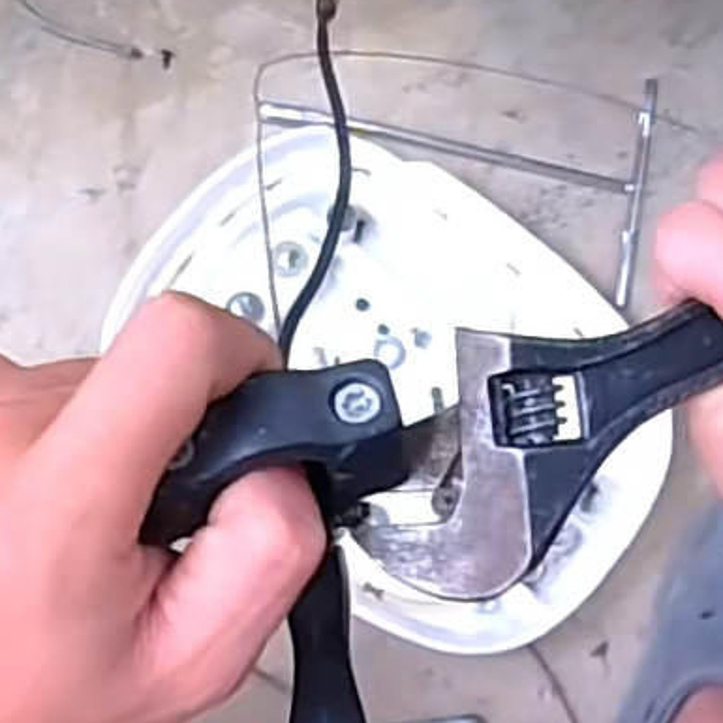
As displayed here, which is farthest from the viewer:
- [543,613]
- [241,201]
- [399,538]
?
[241,201]

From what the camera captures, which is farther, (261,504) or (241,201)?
(241,201)

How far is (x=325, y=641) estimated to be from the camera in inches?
9.63

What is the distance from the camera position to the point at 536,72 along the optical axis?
79.9 centimetres

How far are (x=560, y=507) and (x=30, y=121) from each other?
0.655m

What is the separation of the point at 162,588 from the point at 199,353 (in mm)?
48

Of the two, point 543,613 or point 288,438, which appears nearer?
point 288,438

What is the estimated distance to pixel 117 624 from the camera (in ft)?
0.625

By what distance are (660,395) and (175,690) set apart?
113 mm

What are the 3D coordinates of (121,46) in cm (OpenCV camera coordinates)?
(-17.7, -23.3, 79.7)

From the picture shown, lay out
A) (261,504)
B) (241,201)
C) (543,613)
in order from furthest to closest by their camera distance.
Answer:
(241,201), (543,613), (261,504)

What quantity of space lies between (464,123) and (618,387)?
59.5 centimetres

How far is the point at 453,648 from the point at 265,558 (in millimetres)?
494

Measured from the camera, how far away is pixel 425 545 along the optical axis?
0.739ft

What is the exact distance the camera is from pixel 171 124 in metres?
0.784

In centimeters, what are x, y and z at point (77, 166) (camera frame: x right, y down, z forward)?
(-20.3, -14.0, 77.3)

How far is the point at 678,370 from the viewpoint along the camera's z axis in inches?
8.88

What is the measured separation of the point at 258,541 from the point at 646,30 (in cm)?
71.3

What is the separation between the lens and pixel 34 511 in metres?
0.178

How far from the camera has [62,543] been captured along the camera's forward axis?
6.97 inches

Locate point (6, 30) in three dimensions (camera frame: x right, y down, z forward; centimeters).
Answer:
(-26.2, -24.4, 79.8)

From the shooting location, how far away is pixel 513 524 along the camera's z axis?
22.1 centimetres
